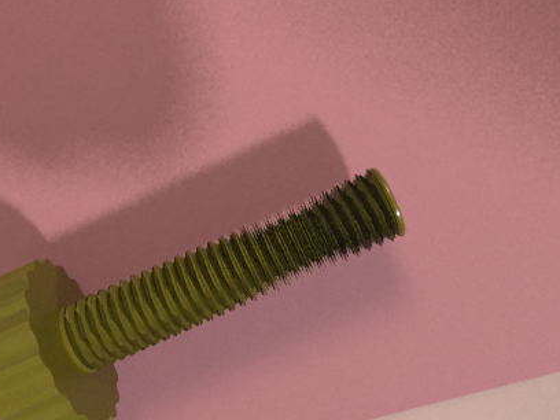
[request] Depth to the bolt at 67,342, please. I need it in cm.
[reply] 15.4 centimeters
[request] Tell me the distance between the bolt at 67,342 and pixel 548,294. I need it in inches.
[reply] 5.6 inches
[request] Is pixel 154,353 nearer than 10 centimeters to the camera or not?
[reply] no
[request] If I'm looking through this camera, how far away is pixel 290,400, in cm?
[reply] 19.6 centimeters
